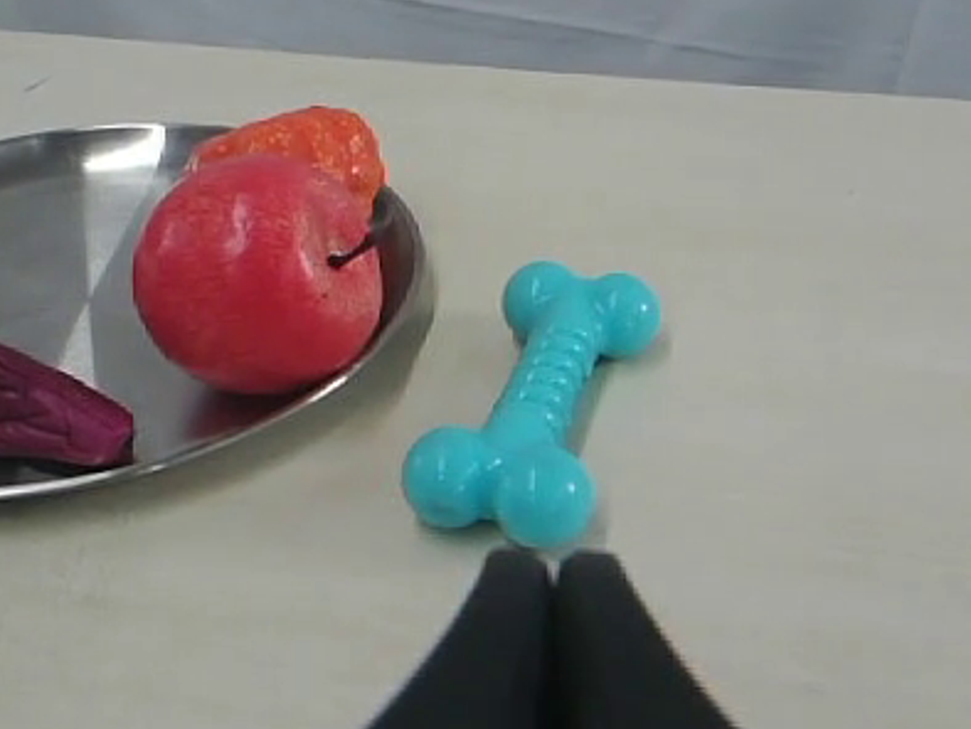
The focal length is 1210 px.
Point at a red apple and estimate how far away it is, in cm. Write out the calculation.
Pixel: (245, 304)
Endpoints: (134, 273), (378, 273)
Size in the image = 378 - 134 = 244 px
Actual size ≈ 8.0 cm
Depth = focal length × actual size / size in the image = 1210 × 8.0 / 244 = 39.7 cm
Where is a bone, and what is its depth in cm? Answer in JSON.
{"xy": [508, 471], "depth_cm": 36.1}
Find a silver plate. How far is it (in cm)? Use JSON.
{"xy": [11, 235], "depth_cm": 51.6}
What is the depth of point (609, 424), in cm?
41.8
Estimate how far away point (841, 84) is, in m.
1.055
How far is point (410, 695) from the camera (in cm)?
8.7
